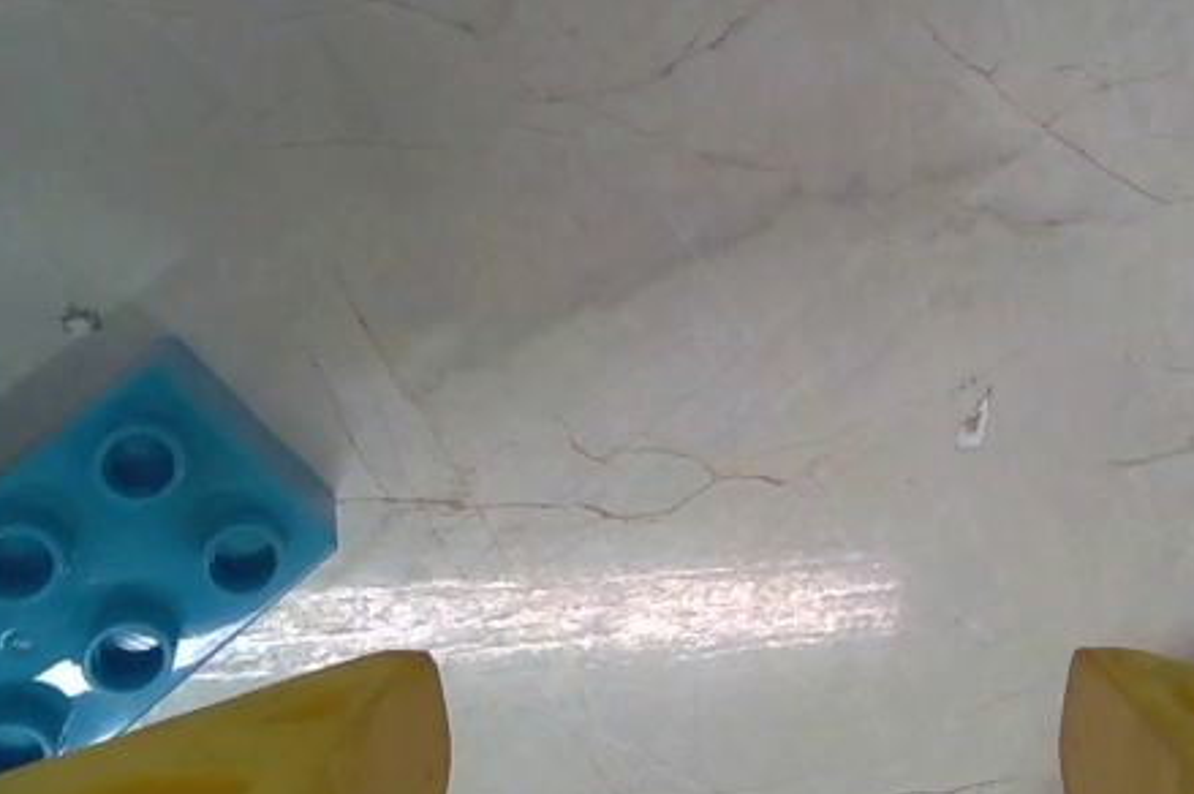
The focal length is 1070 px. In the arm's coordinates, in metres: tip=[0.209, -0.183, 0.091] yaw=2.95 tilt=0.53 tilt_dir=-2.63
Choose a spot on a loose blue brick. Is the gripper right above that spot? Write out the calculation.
Loose blue brick: at (93, 547)
Spot straight below the gripper: (545, 487)
Error right in the image ~ -0.057 m
Error up in the image ~ 0.005 m (measured parallel to the ground, though from here the point appears below the landing spot)
Image right, in the arm's axes = (cos(yaw), sin(yaw)) = (cos(2.95), sin(2.95)) = (-0.982, 0.190)
Image up, in the arm's axes = (-sin(yaw), cos(yaw)) = (-0.190, -0.982)
Move = error right * image right + error up * image up = -0.057 * (-0.982, 0.190) + 0.005 * (-0.190, -0.982) = (0.055, -0.016) m
Target = tip + move = (0.209, -0.183) + (0.055, -0.016) = (0.264, -0.199) m
Distance to move = sqrt(0.055**2 + (-0.016)**2) = 0.057 m
Lined up (within 0.02 m)? 0.057 >= 0.02, so no
